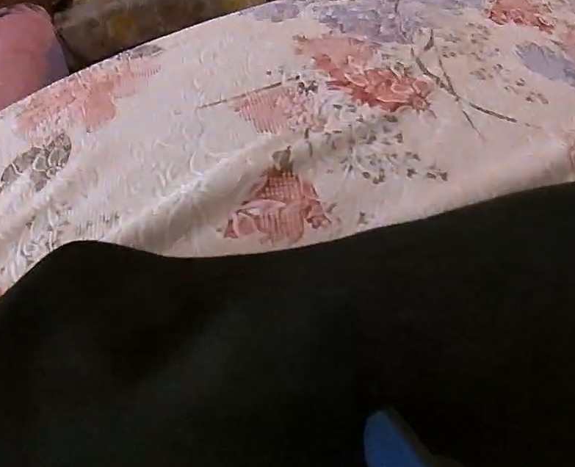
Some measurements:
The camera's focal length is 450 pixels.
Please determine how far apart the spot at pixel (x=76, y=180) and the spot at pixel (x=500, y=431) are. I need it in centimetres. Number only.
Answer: 22.3
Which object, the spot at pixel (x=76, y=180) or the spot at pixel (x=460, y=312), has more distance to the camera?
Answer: spot at pixel (x=76, y=180)
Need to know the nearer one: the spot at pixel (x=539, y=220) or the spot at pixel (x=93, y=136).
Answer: spot at pixel (x=539, y=220)
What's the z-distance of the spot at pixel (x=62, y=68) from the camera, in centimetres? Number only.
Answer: 97.2
